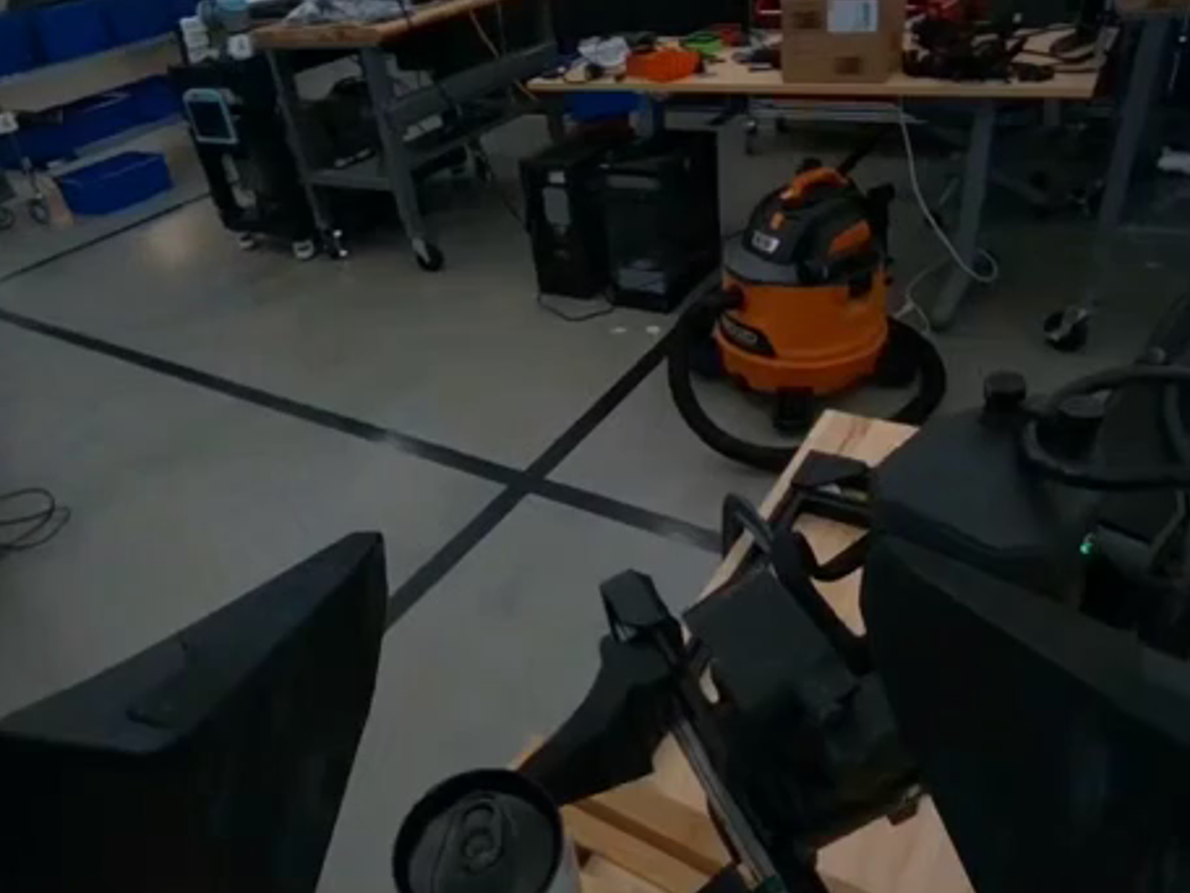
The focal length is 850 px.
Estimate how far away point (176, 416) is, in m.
2.966
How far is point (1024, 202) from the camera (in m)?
3.532
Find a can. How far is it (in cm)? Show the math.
Location: (478, 842)
Endpoints: (397, 834), (564, 834)
Size in the image = 564 - 397 = 167 px
Actual size: about 5.4 cm
Depth = focal length * actual size / size in the image = 850 * 5.4 / 167 = 27.5 cm
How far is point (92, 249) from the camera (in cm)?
456.1
